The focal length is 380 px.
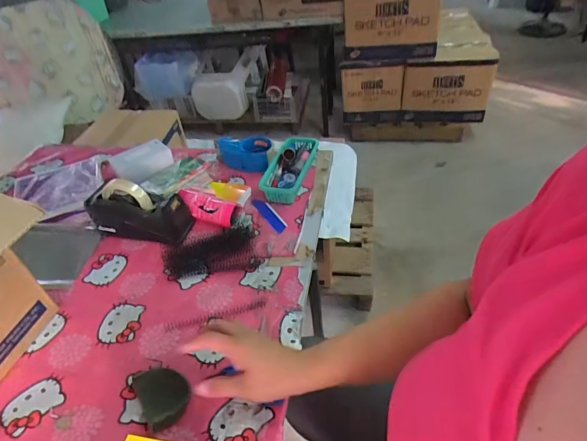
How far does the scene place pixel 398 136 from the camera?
2.139 m

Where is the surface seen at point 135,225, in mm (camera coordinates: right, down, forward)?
(-323, 9, 780)

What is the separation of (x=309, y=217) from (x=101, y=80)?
1.743 metres

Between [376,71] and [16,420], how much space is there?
6.671 feet

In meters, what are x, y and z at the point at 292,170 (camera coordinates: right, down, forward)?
(-0.003, -0.119, 0.911)

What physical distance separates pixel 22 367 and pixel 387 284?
47.13 inches

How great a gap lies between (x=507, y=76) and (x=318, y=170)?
6.701 ft

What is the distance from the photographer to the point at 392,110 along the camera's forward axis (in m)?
2.122

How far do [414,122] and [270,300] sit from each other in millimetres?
1816

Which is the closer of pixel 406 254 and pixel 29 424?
pixel 29 424

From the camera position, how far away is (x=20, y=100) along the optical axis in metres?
1.772

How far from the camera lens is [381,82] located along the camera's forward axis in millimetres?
2066

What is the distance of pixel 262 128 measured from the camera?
244.8 cm

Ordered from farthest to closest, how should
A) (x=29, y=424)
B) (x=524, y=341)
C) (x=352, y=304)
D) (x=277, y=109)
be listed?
1. (x=277, y=109)
2. (x=352, y=304)
3. (x=29, y=424)
4. (x=524, y=341)

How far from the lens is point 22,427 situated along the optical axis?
54.0cm

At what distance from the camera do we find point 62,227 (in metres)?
0.849

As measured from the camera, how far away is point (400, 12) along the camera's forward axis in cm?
200.0

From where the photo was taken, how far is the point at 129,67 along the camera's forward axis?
2.313 m

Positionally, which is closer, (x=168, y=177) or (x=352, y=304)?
(x=168, y=177)

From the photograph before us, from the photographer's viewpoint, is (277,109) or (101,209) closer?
(101,209)

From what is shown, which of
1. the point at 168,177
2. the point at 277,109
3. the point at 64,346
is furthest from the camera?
the point at 277,109

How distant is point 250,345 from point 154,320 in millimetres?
286

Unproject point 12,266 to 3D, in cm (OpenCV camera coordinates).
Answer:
(-43.3, 7.1, 58.8)
